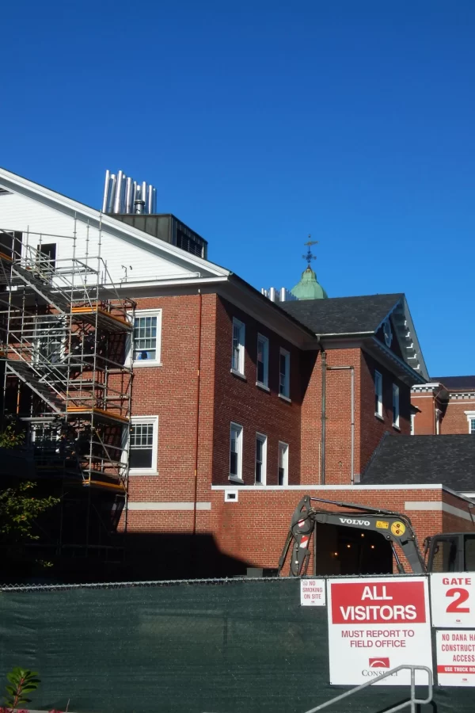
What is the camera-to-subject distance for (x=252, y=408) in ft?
109

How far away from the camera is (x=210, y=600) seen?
13.2 meters

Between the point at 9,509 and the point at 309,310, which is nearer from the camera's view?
the point at 9,509

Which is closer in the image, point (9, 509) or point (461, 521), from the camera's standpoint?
point (9, 509)

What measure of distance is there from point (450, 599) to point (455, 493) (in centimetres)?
1897

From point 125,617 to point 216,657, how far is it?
1.46 metres

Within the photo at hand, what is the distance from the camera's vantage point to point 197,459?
99.6ft

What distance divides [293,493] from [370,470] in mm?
7438

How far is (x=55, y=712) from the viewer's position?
40.8ft

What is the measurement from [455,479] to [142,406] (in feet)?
36.8

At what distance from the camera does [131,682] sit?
1341cm

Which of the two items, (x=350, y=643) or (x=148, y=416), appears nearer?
(x=350, y=643)

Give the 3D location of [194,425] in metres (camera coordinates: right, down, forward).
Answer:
(-1.35, 2.16, 30.53)

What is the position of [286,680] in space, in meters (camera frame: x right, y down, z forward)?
(0.64, 4.19, 12.70)

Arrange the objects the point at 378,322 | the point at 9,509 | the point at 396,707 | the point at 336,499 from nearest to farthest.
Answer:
the point at 396,707 < the point at 9,509 < the point at 336,499 < the point at 378,322

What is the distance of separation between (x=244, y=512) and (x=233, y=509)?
1.19ft

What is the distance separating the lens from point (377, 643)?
12.2 m

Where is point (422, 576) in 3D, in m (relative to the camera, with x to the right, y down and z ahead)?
(2.30, 2.73, 12.16)

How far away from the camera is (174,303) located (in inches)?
1251

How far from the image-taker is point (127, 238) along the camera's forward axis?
32594 mm

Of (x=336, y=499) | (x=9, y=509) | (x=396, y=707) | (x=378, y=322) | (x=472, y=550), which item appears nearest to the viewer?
(x=396, y=707)

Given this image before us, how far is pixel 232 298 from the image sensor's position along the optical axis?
1262 inches

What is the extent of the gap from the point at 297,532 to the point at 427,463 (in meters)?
15.4
